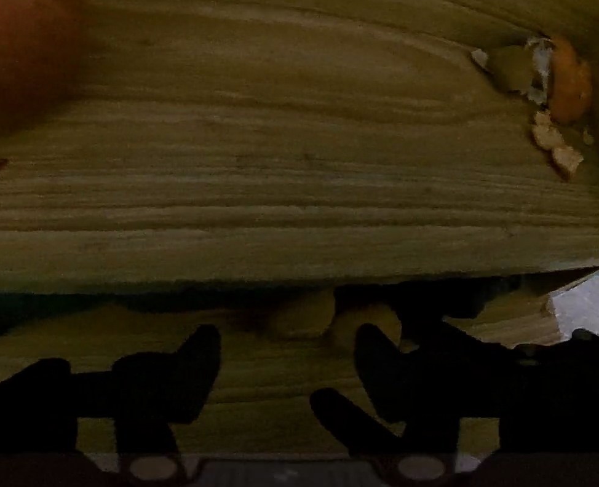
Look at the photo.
How much larger is the depth of the spot at pixel (297, 440) than that of the spot at pixel (186, 67)?
1.4 inches

What is the direct line distance between the spot at pixel (51, 205) and the spot at pixel (118, 16)?
2.8 inches

Depth-wise, the spot at pixel (51, 205) or the spot at pixel (118, 16): which comes first?
the spot at pixel (51, 205)

I want the one farther from the camera, the spot at pixel (117, 327) or the spot at pixel (29, 281).
the spot at pixel (117, 327)

Please report the distance between the lens and the spot at pixel (24, 296).
4.7 inches

distance the spot at pixel (117, 327) and the spot at pixel (186, 67)
3.9 inches

